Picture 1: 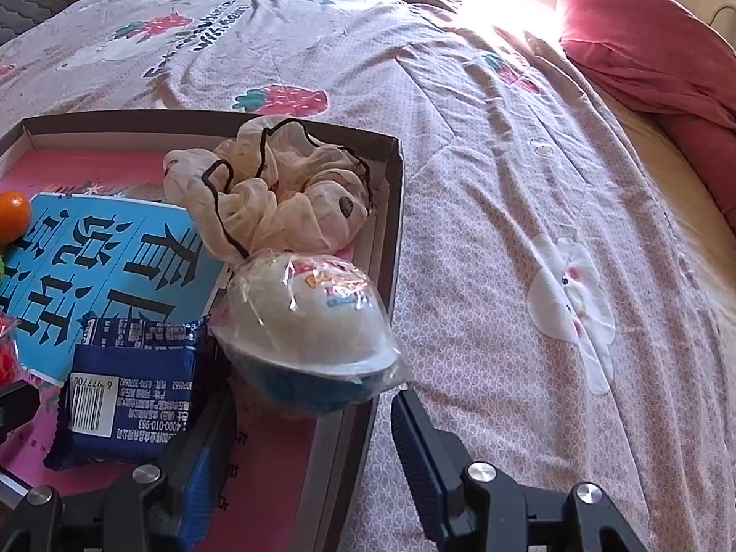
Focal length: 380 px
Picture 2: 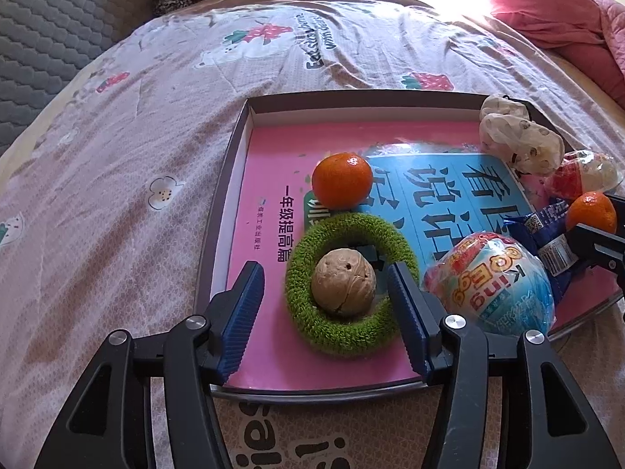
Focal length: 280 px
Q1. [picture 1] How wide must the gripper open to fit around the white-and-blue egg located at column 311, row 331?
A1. Around 4.2 centimeters, I'd say.

